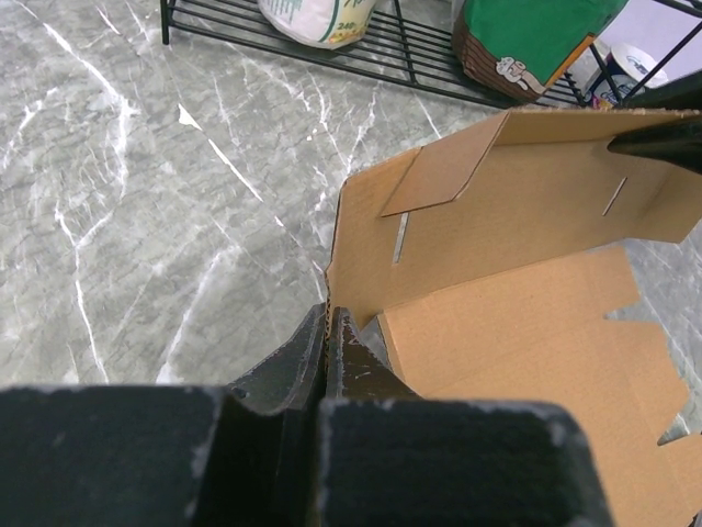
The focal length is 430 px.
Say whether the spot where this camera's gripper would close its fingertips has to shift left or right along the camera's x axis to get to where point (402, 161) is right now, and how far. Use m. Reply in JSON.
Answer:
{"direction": "right", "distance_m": 0.026}

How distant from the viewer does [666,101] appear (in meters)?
0.21

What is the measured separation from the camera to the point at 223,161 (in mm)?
300

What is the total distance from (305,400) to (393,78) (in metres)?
0.38

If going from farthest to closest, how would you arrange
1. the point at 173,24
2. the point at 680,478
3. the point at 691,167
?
the point at 173,24 > the point at 680,478 > the point at 691,167

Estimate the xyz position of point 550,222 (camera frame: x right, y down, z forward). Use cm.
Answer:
(12.6, -2.8, 26.9)

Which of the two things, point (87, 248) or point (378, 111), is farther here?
point (378, 111)

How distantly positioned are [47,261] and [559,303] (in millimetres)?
323

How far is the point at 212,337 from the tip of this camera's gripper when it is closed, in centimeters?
11.7

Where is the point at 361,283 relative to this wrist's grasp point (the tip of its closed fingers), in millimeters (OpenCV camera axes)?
(11, -10, 45)

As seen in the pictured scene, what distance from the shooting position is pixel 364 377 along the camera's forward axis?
0.09 m

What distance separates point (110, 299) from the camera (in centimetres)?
23.3

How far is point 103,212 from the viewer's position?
255 mm

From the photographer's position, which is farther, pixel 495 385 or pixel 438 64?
pixel 438 64

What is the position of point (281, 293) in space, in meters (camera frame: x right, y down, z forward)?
(-0.042, 0.017, 0.266)

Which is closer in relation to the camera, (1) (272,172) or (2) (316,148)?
(1) (272,172)

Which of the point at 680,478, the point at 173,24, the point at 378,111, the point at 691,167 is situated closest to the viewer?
the point at 691,167

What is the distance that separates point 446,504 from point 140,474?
2.2cm

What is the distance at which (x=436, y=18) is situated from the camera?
0.49m

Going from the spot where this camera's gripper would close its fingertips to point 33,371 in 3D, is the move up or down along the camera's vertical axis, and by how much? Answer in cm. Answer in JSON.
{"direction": "down", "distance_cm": 3.3}

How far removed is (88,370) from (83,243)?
7.5cm

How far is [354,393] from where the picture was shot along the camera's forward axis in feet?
0.26

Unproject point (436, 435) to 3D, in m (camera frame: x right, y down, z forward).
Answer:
(0.007, 0.013, 0.032)

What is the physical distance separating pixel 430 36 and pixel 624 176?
0.28 m

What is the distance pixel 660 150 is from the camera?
210mm

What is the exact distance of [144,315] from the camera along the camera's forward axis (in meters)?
0.23

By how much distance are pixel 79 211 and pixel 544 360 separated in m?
0.30
